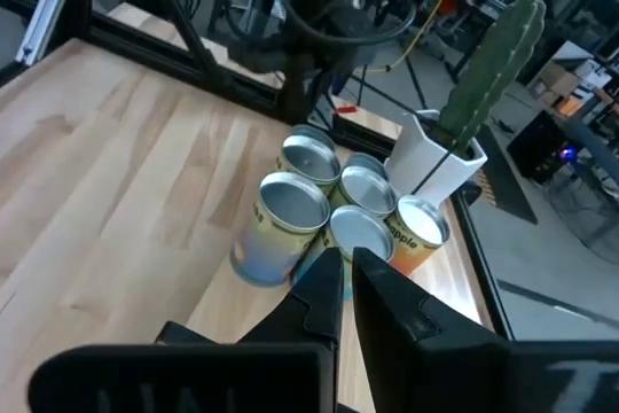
Of the cactus and the plant pot, the one sitting further away is the plant pot.
In reality, the can located at x=291, y=211 is 2.1 in wide.
In real life, the can located at x=291, y=211 is about 4.4 in long.
